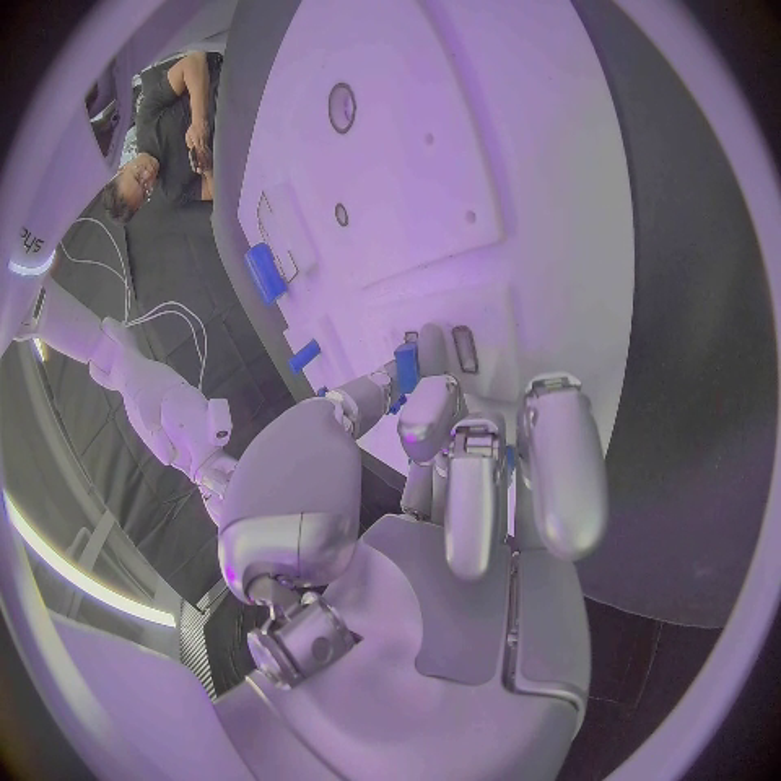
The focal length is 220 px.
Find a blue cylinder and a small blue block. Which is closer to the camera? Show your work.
Blue cylinder: at (264, 272), depth ≈ 22.1 cm
Small blue block: at (405, 353), depth ≈ 11.9 cm
Compare the depths: 11.9 < 22.1
Answer: small blue block
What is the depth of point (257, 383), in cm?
104.2
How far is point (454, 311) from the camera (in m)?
0.105
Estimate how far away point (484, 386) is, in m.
0.117
